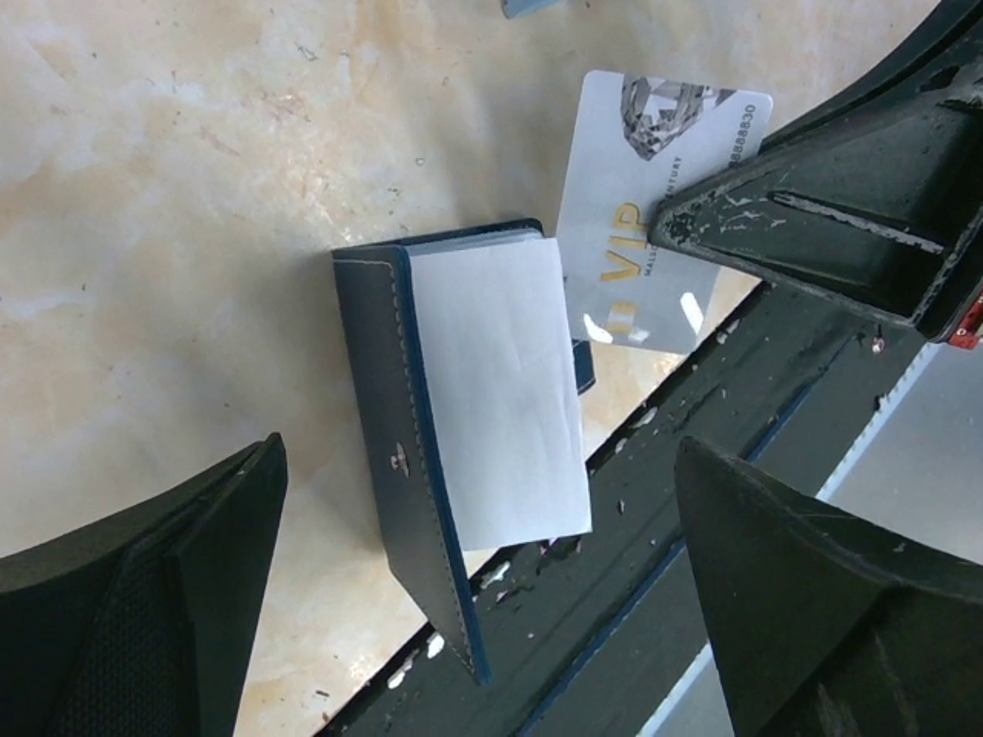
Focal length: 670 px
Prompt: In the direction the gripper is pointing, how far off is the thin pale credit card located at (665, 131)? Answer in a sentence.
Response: In the pointing direction, the distance still to close between the jaws and the thin pale credit card located at (665, 131) is 9.5 centimeters.

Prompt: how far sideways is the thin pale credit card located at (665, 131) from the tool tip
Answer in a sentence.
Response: The sideways correction needed to align the end effector with the thin pale credit card located at (665, 131) is 5.4 centimeters to the right.

